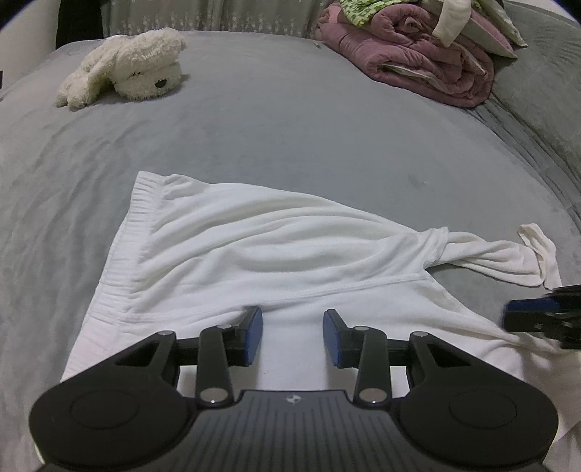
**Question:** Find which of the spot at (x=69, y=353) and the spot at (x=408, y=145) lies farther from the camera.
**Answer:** the spot at (x=408, y=145)

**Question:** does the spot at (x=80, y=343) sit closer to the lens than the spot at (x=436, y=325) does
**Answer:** yep

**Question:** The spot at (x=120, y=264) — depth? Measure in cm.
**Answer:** around 15.2 cm

